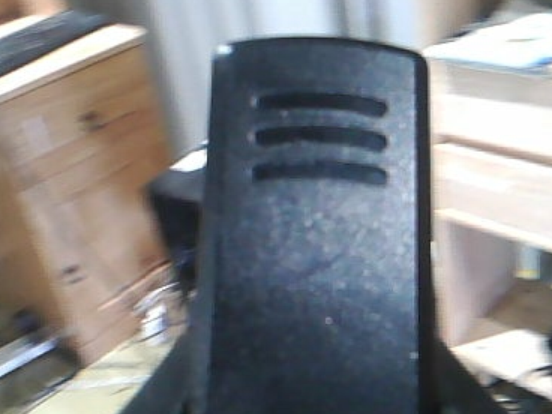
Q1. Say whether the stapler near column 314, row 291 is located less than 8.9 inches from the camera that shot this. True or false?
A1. True.

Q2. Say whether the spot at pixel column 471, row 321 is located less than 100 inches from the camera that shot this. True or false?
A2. True.

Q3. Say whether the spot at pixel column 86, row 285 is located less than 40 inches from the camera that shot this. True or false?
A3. False.

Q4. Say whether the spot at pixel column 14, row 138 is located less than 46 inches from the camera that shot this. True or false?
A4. False.

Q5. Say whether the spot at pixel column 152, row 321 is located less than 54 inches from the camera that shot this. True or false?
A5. False.

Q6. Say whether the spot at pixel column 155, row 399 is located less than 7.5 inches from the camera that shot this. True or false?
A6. True.

